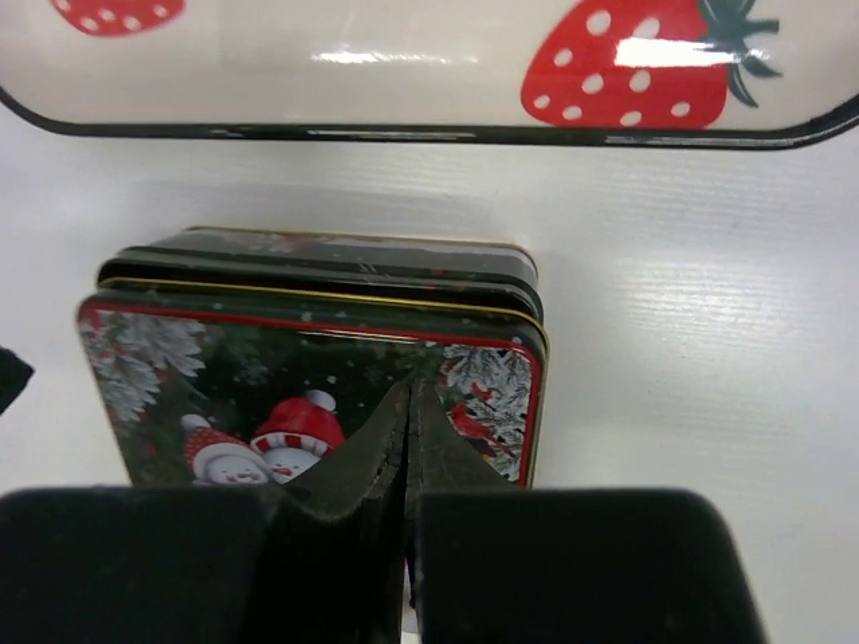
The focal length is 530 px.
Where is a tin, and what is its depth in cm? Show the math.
Position in the image: (243, 349)
Edge pixels: (87, 355), (546, 357)
Size in pixels = sqrt((546 - 87)**2 + (357 - 355)**2) = 459 px
Real size ~ 16.3 cm
Depth = focal length * real size / size in pixels = 530 * 16.3 / 459 = 18.8 cm
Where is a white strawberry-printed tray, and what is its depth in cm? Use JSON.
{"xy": [695, 73], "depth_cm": 18.5}
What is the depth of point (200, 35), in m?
0.208
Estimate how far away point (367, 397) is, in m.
0.182
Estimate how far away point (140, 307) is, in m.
0.182
